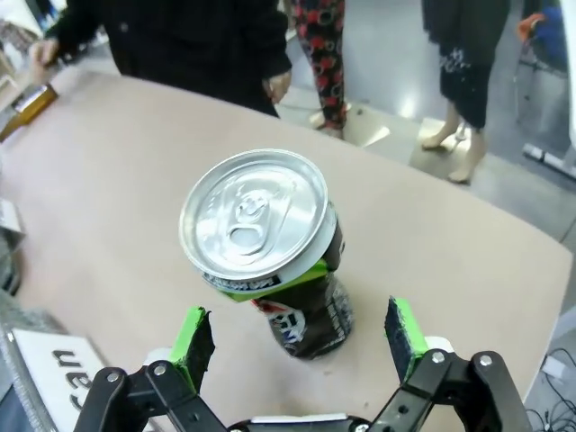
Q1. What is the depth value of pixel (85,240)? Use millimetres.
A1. 311 mm from the camera.

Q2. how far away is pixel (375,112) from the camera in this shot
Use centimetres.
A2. It's 160.1 cm away.

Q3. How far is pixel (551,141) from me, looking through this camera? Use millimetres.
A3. Close to 1249 mm.

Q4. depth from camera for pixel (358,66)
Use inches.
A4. Roughly 74.2 in from the viewpoint.

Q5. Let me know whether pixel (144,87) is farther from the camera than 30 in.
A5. No

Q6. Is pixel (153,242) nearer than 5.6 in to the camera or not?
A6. No

